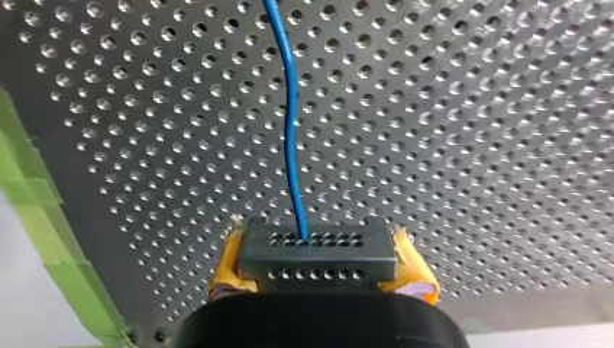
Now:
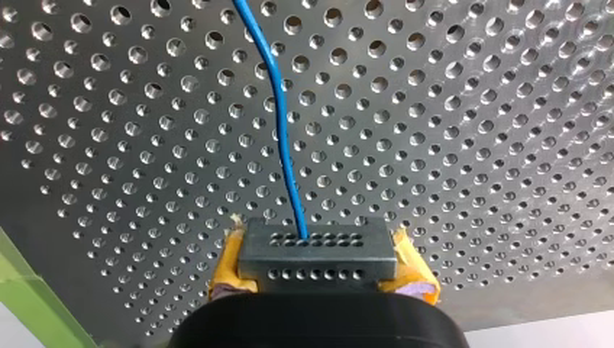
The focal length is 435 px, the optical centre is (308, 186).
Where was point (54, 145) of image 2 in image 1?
[117, 156]
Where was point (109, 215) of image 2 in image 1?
[151, 213]
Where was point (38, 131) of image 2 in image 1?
[107, 144]
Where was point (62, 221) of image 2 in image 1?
[114, 216]
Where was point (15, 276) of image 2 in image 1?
[69, 259]
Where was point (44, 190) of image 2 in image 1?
[103, 190]
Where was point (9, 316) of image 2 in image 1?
[55, 295]
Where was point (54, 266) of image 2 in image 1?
[101, 253]
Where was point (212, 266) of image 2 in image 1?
hidden
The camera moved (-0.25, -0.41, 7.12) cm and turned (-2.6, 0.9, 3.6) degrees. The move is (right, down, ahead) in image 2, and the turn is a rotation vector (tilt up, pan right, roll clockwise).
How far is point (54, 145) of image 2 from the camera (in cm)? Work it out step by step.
In image 1: (117, 156)
Lens distortion: small
Without the rotation = (117, 156) rotated by (2.6, -0.9, -3.6) degrees = (106, 148)
Shift in x = 106 - 54 = 52 px
Pixels from centre = 106 - 308 = -202 px
Depth = (focal length * move right - pixels from centre * move ahead) / shift = (435 * (-0.25) - (-202) * 7.12) / 52 = (-108.75 - (-1438.24)) / 52 = 1329.49 / 52 = 25.6 cm
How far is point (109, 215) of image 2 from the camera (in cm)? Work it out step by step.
In image 1: (151, 213)
Lens distortion: small
Without the rotation = (151, 213) rotated by (2.6, -0.9, -3.6) degrees = (145, 203)
Shift in x = 145 - 109 = 36 px
Pixels from centre = 145 - 308 = -163 px
Depth = (focal length * move right - pixels from centre * move ahead) / shift = (435 * (-0.25) - (-163) * 7.12) / 36 = (-108.75 - (-1160.56)) / 36 = 1051.81 / 36 = 29.2 cm
